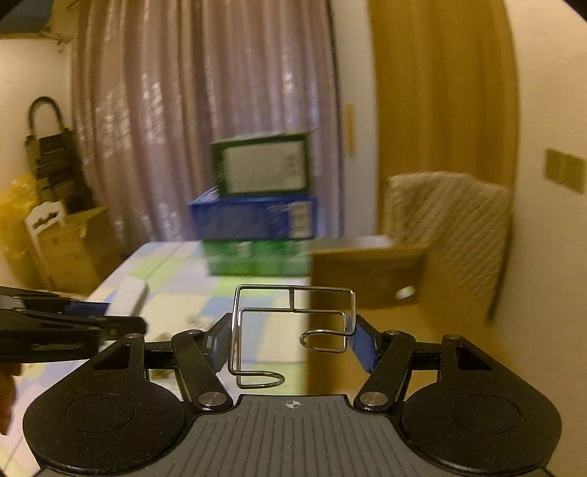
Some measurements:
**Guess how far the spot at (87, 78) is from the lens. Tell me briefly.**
1.23 meters.

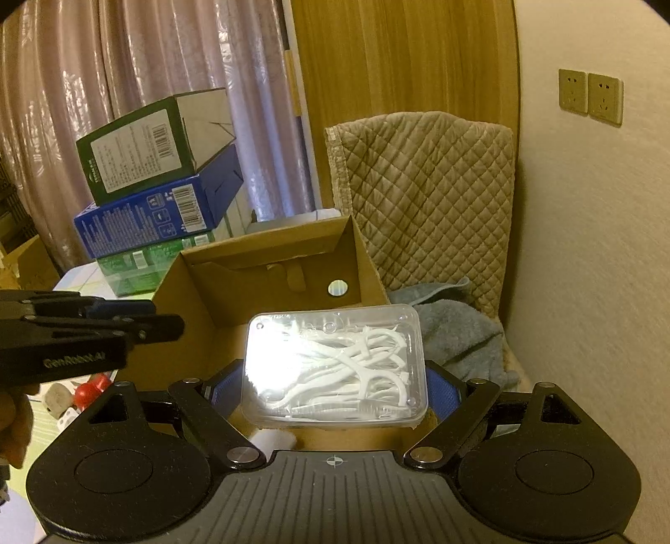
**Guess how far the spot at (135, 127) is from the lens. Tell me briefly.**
0.34 meters.

